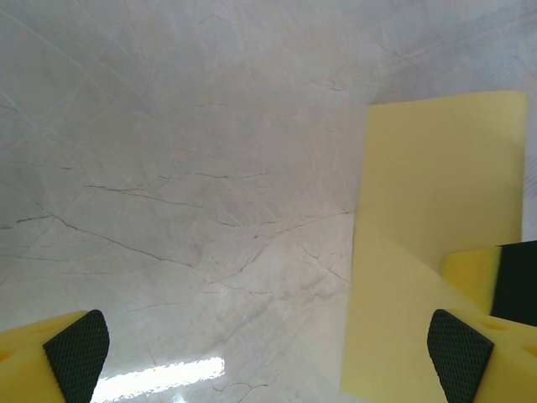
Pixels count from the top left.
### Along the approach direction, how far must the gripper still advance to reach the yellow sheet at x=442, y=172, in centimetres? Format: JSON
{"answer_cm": 13.1}

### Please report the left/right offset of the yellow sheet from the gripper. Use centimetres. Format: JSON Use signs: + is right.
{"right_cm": 11.6}

